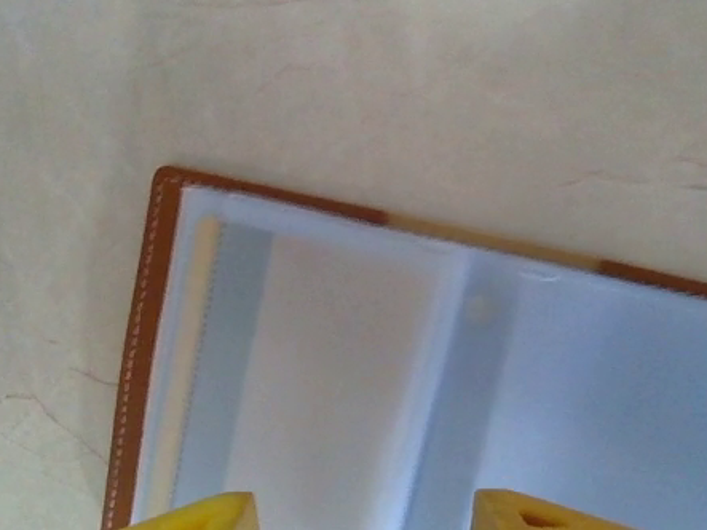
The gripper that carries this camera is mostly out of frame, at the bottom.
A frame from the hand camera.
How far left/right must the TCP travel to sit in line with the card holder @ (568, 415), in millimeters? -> right: 41
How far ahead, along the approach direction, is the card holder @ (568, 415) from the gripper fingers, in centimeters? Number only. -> 3.2
